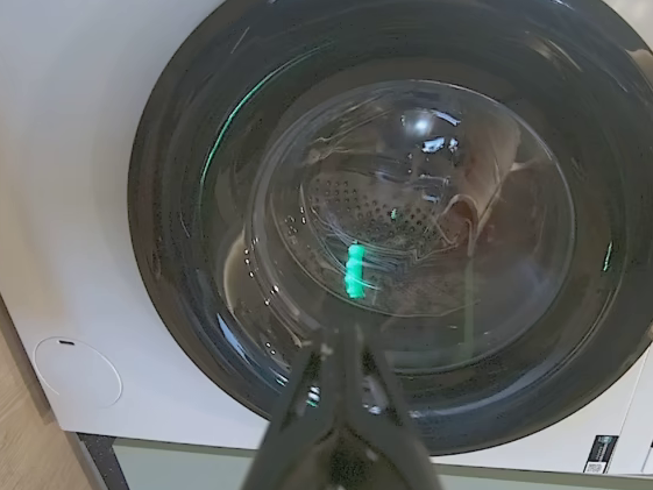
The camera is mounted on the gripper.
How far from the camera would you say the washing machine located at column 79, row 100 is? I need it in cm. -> 51
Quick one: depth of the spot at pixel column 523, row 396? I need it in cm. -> 57
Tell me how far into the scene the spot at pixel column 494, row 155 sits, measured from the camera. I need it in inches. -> 19
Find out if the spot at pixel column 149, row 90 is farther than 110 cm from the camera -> No.
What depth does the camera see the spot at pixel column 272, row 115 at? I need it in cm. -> 48
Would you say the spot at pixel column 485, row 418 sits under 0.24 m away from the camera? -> No.
